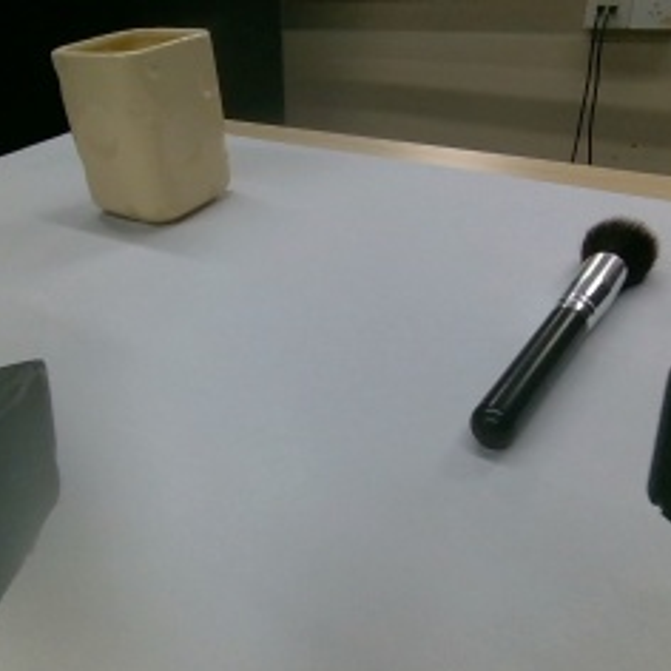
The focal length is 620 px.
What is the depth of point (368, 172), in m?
0.461
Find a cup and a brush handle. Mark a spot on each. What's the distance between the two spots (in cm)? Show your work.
Cup: pixel (135, 75), depth: about 35.5 cm
Brush handle: pixel (498, 416), depth: about 21.6 cm
Offset in the image plane: about 24.3 cm
Depth offset = 35.5 - 21.6 = 13.9 cm
Straight-line distance = sqrt(offset in the image plane^2 + depth offset^2) = sqrt(24.3^2 + 13.9^2) = 28.0 cm
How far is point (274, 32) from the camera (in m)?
1.299
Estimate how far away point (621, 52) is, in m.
1.253
